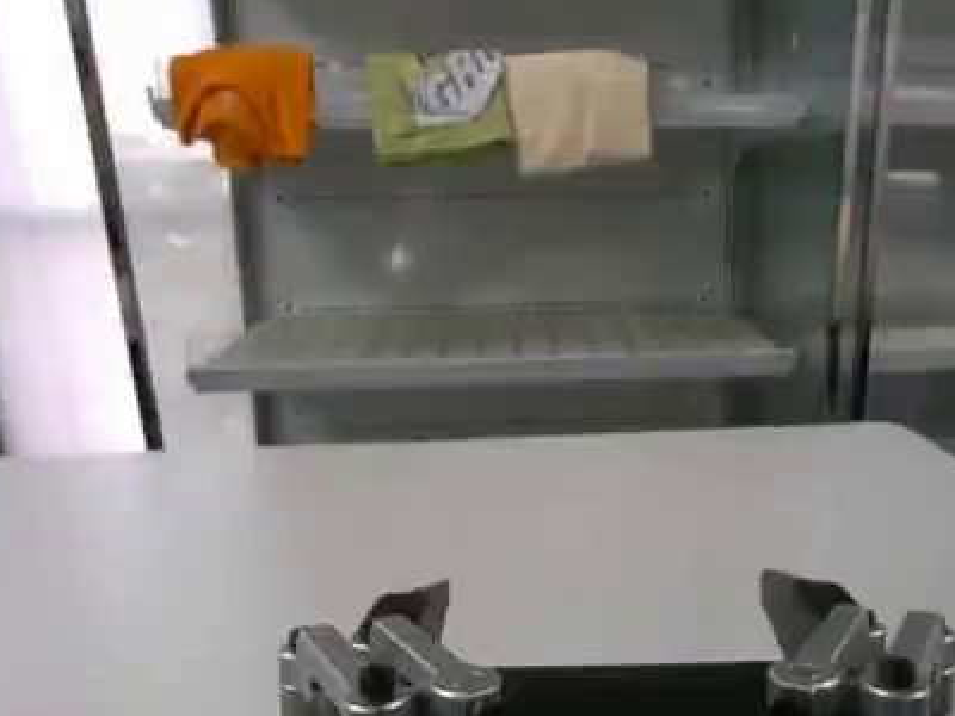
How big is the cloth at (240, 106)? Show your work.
True size: about 17.9 cm
Edge pixels: (176, 110), (314, 103)
Size in pixels = sqrt((314 - 176)^2 + (110 - 103)^2) = 138 px
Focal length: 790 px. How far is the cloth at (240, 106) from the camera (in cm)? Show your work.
Depth = focal length * true size / size in pixels = 790 * 17.9 / 138 = 102.5 cm
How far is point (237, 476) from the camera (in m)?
0.58
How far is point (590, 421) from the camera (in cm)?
158.0
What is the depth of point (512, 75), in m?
1.07
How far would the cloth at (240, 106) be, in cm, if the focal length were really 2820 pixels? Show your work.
Depth = focal length * true size / size in pixels = 2820 * 17.9 / 138 = 365.8 cm
